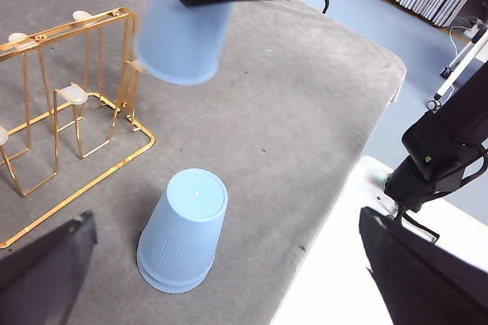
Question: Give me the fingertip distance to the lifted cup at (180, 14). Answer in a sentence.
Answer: From the fingertips, the distance to the lifted cup at (180, 14) comes to 223mm.

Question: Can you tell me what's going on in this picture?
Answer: A blue cup sits upside down on a grey surface beside a gold wire rack, while another blue cup is held above it and dark robotic equipment stands to the right.

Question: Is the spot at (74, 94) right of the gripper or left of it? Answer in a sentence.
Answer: Relative to my fingers, the spot at (74, 94) is on my left.

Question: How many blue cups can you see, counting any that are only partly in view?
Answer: Two

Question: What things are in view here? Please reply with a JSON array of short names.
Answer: ["upside-down blue cup", "raised blue cup", "gold wire rack", "grey table covering", "white surface", "black robotic equipment", "dark gripper fingers", "blue-grey floor"]

